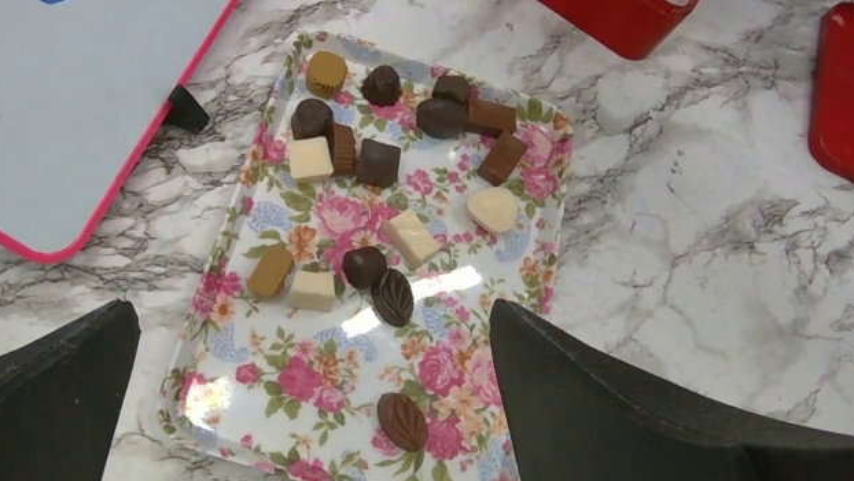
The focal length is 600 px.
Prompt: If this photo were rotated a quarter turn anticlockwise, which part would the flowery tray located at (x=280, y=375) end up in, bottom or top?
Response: Bottom.

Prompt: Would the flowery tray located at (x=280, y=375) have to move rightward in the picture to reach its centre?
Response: Yes.

